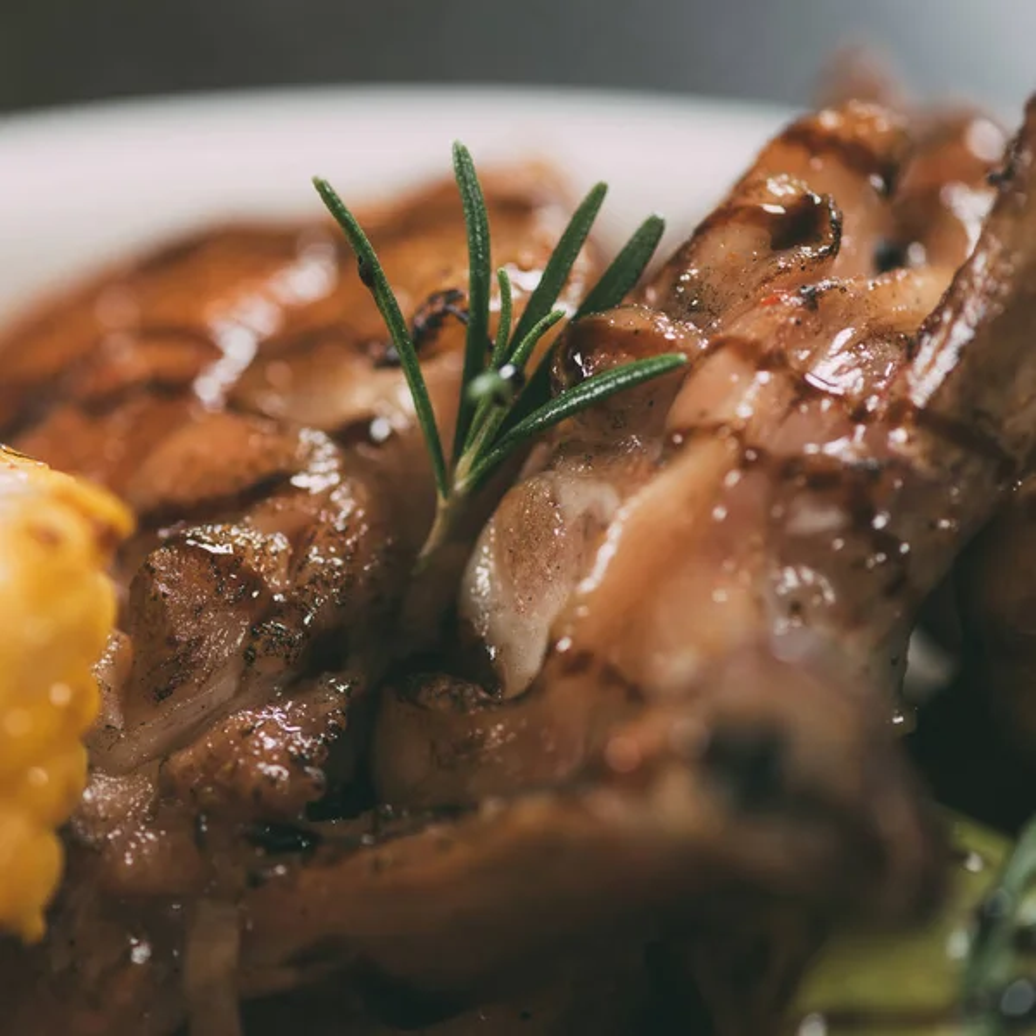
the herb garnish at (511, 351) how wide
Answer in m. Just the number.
0.025
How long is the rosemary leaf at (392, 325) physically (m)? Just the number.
0.027
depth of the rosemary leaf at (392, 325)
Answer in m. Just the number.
0.159
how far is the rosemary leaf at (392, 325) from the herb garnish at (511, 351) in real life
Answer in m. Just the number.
0.011
